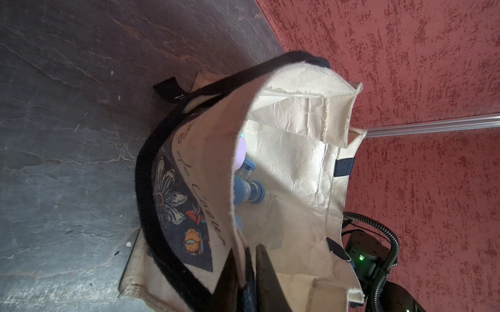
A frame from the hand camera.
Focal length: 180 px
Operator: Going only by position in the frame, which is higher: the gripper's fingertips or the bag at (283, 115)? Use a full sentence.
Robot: The bag at (283, 115) is higher in the frame.
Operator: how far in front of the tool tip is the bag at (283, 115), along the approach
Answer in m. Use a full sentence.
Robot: Ignoring sideways offset, the bag is ahead of the fingertips along the gripper's axis by 0.157m.
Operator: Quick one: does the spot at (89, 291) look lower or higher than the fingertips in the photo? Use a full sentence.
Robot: In the photo, the spot at (89, 291) appears lower than the fingertips.
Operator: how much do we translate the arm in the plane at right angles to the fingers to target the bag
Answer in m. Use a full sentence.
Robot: The lateral and vertical move bringing the gripper in line with the bag is 0.046m to the right and 0.029m up.
